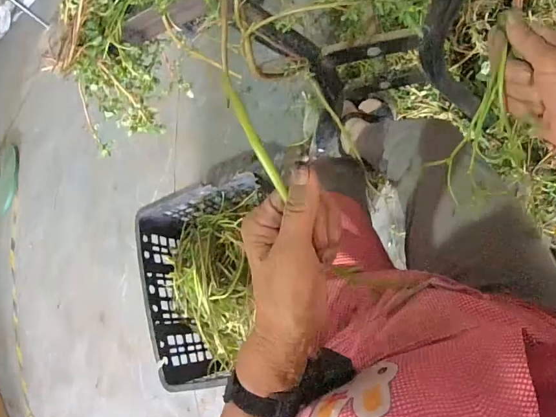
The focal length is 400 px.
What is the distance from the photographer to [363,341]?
1.153 ft

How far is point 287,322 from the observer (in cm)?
24.4

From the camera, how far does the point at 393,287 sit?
0.402 metres

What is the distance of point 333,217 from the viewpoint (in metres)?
0.273

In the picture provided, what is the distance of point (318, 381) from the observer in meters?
0.297

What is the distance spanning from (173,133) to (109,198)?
0.392 m

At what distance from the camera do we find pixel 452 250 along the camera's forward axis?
0.435 metres

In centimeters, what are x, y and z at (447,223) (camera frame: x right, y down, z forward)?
(20.0, 1.8, 44.4)

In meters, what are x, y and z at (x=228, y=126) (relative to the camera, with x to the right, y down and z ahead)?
(-0.174, -0.271, 1.324)

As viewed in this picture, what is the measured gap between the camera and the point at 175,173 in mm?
1357

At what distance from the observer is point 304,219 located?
24.0 cm

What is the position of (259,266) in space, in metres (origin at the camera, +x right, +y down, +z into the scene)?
(-0.013, 0.037, 0.258)

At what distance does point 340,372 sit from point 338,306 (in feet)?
0.377

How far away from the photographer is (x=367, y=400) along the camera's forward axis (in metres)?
0.231

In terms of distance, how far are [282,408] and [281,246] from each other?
0.125 metres
